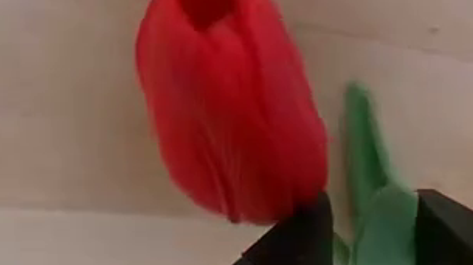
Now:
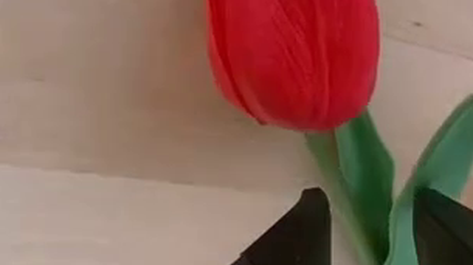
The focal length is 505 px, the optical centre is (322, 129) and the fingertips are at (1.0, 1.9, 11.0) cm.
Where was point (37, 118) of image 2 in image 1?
[22, 155]
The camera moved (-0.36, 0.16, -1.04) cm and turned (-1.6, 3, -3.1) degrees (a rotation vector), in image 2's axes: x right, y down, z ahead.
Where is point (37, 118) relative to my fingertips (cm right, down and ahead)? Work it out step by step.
In image 1: (22, 155)
Lens distortion: small
With the camera's turn undone = (22, 155) rotated by (1.6, -3, 3.1) degrees = (-15, 124)
Disparity in x = -15 − 37 = -52 px
Pixels from centre = -15 − 322 = -337 px
Depth = (focal length × move right − pixels from centre × move ahead) / disparity = (505 × (-0.36) − (-337) × (-1.04)) / (-52) = (-181.8 − 350.48) / (-52) = -532.28 / (-52) = 10.2 cm
Right of the camera = (x − centre x) × depth / focal length = (37 − 322) × 10.2 / 505 = -5.8 cm
Down from the camera = (y − centre y) × depth / focal length = (118 − 129) × 10.2 / 505 = -0.2 cm
Offset = (right, down, depth) − fingertips = (-5.8, -0.2, 10.2) − (1.0, 1.9, 11.0) = (-6.8, -2.1, -0.8) cm
If I closed now, would that point be between the fingertips? no
